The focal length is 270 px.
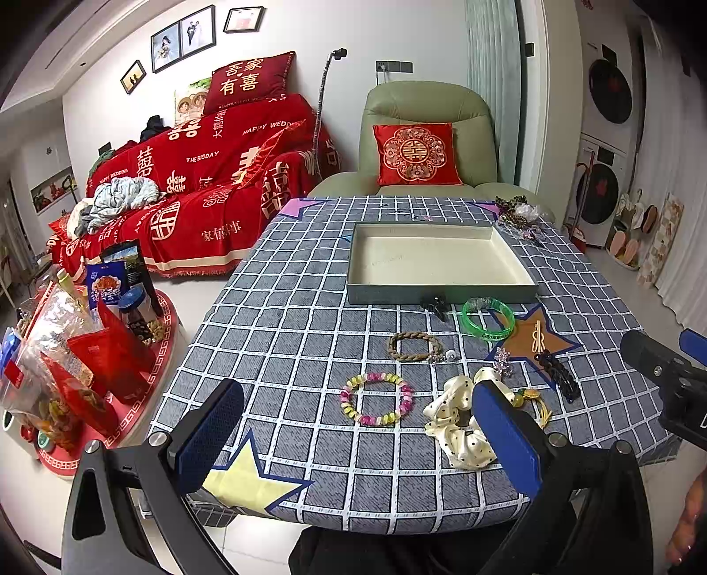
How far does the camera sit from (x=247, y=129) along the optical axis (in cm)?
143.3

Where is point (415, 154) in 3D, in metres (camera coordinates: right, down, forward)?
(0.282, -0.716, 1.156)

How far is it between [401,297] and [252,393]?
0.229 meters

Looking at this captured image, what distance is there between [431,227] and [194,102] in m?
2.137

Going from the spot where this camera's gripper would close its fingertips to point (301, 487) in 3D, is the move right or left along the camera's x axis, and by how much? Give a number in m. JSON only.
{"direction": "left", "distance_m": 0.049}

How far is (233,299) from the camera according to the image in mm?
407

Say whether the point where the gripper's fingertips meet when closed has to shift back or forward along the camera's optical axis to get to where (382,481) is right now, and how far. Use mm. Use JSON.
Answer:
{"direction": "forward", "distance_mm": 72}

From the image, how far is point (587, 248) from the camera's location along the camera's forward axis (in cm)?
156.5

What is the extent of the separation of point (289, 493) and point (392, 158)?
133.9 centimetres

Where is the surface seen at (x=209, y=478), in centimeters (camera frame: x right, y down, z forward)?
(-14.3, 17.1, 19.6)

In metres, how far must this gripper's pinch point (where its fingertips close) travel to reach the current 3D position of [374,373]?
0.166

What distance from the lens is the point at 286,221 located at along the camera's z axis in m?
0.629

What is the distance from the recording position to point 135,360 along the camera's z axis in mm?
487

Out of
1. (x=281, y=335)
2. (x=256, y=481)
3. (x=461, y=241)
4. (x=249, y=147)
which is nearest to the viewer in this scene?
(x=256, y=481)

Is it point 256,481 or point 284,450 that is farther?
point 284,450

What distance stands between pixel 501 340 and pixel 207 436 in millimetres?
339

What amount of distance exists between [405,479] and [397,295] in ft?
0.776

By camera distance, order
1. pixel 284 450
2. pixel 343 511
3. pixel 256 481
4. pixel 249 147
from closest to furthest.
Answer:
pixel 343 511
pixel 256 481
pixel 284 450
pixel 249 147

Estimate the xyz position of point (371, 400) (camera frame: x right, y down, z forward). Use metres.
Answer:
(0.016, 0.101, 0.269)

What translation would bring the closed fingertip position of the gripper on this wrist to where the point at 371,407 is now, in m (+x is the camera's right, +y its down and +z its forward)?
(0.016, 0.072, 0.132)

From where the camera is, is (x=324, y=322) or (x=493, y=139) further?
(x=493, y=139)

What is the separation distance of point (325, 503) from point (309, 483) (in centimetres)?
2.4

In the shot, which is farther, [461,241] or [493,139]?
[493,139]

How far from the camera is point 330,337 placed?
34.2cm

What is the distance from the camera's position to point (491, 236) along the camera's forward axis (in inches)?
20.13

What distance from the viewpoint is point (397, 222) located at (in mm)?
522

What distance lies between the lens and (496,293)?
0.358m
